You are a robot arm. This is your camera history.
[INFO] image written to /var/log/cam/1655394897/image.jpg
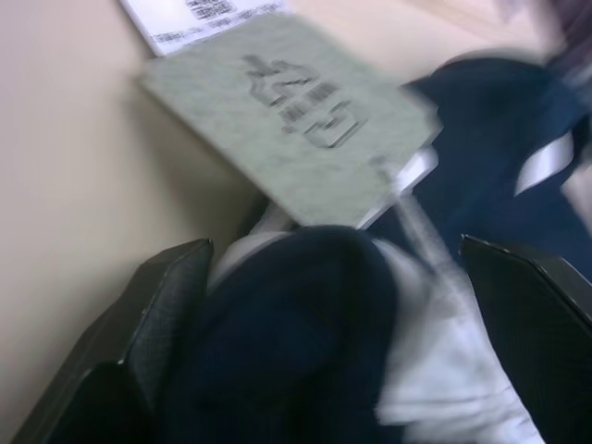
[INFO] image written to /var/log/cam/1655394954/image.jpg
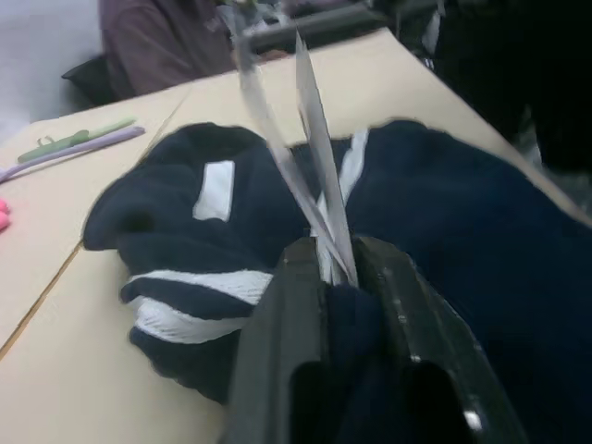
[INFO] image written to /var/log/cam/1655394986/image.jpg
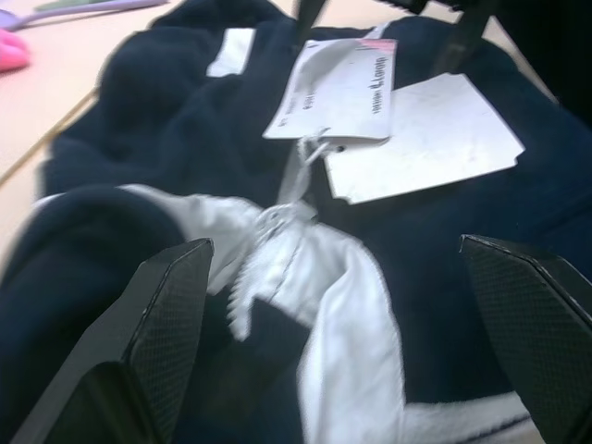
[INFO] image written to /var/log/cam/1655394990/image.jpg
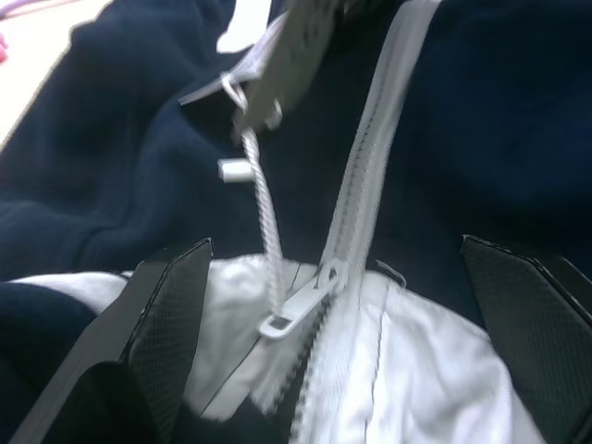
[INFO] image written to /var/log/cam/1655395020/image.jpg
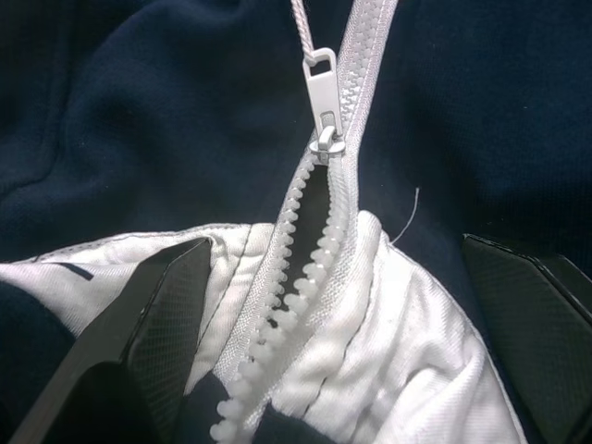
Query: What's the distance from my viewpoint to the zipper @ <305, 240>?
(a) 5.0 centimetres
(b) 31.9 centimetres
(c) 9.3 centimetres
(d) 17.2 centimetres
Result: c
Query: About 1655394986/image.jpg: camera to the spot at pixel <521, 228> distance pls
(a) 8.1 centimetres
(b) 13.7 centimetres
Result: b
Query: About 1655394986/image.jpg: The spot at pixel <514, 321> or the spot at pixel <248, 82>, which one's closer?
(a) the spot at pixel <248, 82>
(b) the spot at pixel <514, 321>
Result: b
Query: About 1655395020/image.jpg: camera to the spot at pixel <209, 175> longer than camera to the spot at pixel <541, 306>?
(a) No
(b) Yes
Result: b
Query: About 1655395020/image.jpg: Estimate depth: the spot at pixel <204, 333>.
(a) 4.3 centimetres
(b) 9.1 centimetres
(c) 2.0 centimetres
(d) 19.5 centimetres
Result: b
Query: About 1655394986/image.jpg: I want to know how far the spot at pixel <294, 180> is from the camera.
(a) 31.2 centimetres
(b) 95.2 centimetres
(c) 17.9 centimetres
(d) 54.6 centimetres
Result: c
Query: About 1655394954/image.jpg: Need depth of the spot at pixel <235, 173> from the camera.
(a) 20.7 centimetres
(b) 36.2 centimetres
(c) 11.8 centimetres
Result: a
